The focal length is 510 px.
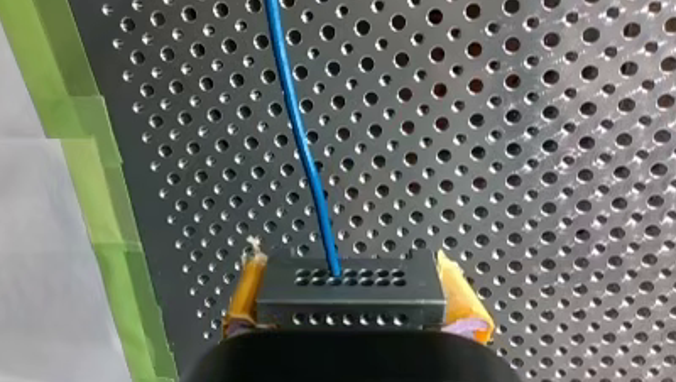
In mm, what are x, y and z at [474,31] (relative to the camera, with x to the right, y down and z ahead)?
(74, -87, 281)

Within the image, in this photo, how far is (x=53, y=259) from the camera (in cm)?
39.6

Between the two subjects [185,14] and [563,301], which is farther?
[563,301]

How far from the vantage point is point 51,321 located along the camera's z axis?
42.7 cm

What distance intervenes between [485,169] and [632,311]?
0.462ft

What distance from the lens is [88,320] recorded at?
1.360 ft

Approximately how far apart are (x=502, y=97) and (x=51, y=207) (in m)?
0.320

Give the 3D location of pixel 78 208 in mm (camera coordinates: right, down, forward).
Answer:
(-187, 13, 370)

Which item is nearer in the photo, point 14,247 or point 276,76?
point 276,76

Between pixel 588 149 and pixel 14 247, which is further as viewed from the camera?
pixel 14 247

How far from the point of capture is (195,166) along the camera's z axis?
34.0 centimetres

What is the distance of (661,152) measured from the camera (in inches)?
11.41

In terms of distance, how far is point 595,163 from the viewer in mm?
299

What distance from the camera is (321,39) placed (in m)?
0.295

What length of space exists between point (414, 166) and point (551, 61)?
9.6 cm

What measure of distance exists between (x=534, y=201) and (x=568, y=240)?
35 millimetres

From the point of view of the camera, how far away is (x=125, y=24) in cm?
31.2
